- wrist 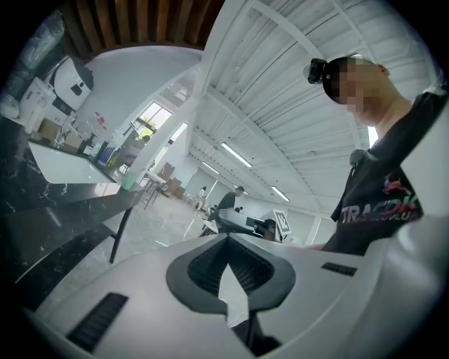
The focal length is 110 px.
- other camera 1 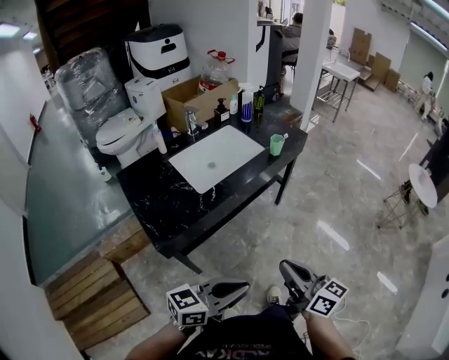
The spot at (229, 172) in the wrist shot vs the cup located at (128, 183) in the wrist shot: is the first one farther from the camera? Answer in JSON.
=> {"value": true}
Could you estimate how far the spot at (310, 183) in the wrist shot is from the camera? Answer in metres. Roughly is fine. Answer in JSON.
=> {"value_m": 2.8}
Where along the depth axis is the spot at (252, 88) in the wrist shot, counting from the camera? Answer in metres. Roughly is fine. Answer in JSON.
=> {"value_m": 1.4}
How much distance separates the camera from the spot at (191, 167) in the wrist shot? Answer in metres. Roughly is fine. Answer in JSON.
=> {"value_m": 4.8}
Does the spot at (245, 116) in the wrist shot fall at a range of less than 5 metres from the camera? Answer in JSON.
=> {"value": true}
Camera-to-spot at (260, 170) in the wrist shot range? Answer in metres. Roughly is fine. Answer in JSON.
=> {"value_m": 3.9}
